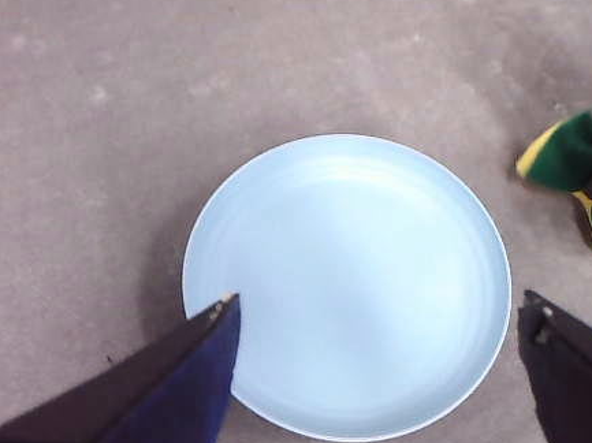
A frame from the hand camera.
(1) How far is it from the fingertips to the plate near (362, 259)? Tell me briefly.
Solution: The fingertips are 11.0 inches from the plate.
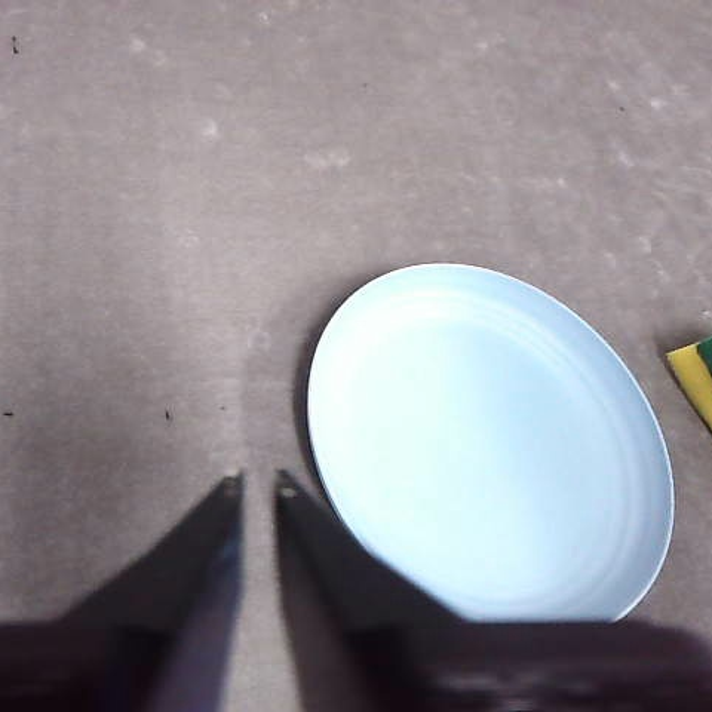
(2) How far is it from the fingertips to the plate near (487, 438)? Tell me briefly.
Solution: The fingertips are 10.4 inches from the plate.
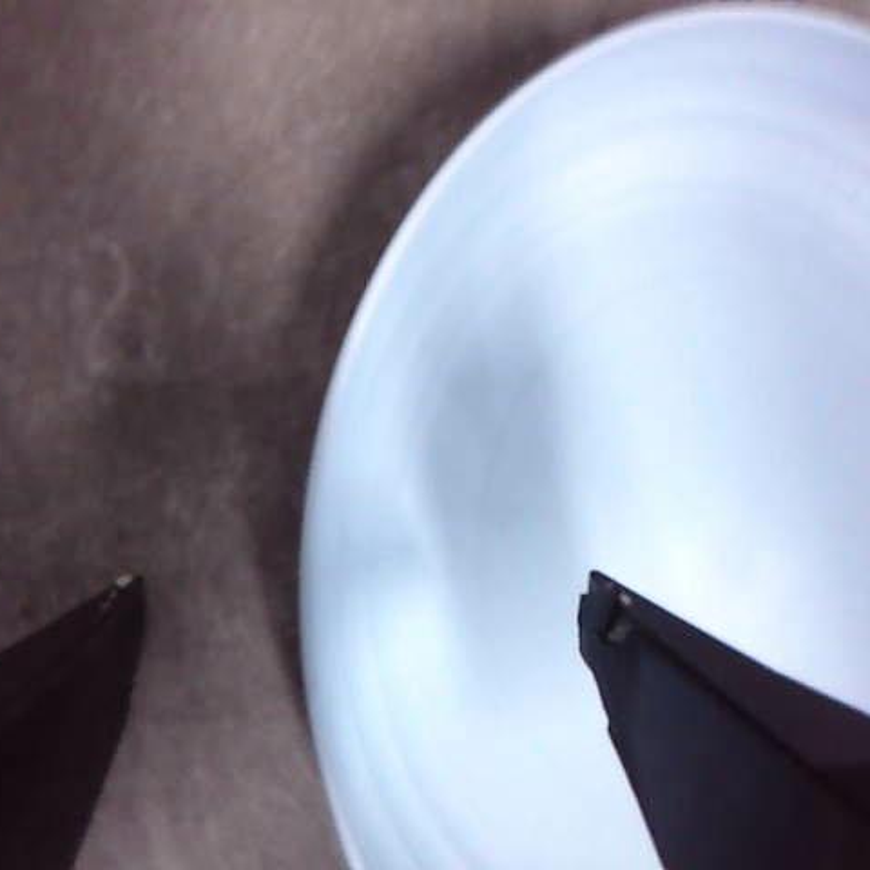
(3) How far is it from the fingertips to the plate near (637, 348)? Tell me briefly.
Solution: The fingertips are 3.1 inches from the plate.
